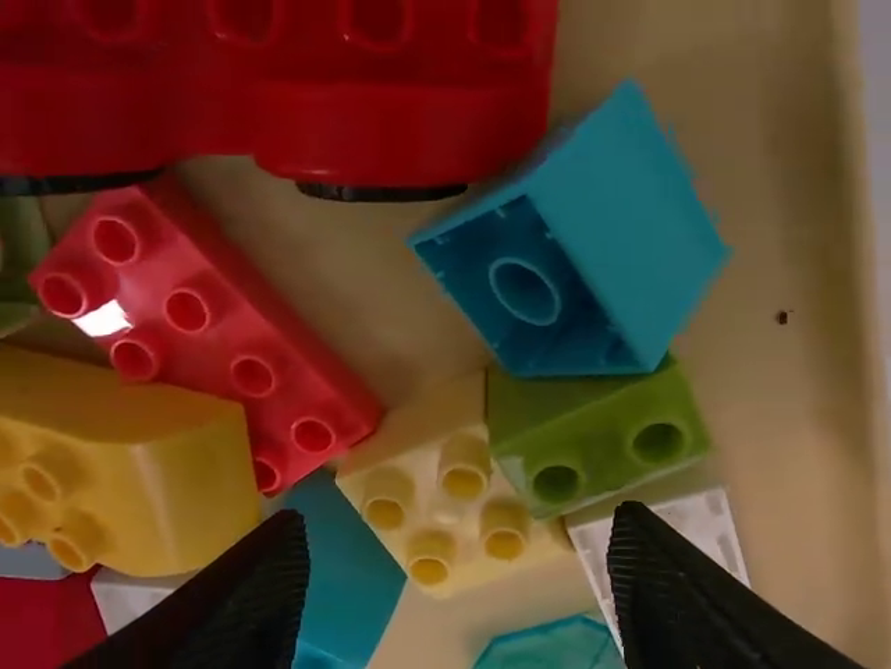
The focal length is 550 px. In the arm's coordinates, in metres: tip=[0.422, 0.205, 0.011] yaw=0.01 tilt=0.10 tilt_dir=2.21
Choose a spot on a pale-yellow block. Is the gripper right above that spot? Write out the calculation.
Pale-yellow block: pixel (401, 512)
Where the gripper would land: (462, 509)
Gap right in the image ≈ -0.011 m
Gap up in the image ≈ -0.001 m
Image right, in the arm's axes = (cos(yaw), sin(yaw)) = (cos(0.01), sin(0.01)) = (1.000, 0.010)
Image up, in the arm's axes = (-sin(yaw), cos(yaw)) = (-0.010, 1.000)
Move = gap right * image right + gap up * image up = -0.011 * (1.000, 0.010) + (-0.001) * (-0.010, 1.000) = (-0.011, -0.001) m
New position = tip + move = (0.422, 0.205) + (-0.011, -0.001) = (0.411, 0.204) m
Distance to move = sqrt((-0.011)^2 + (-0.001)^2) = 0.011 m
Lined up (within 0.02 m)? 0.011 < 0.02, so yes
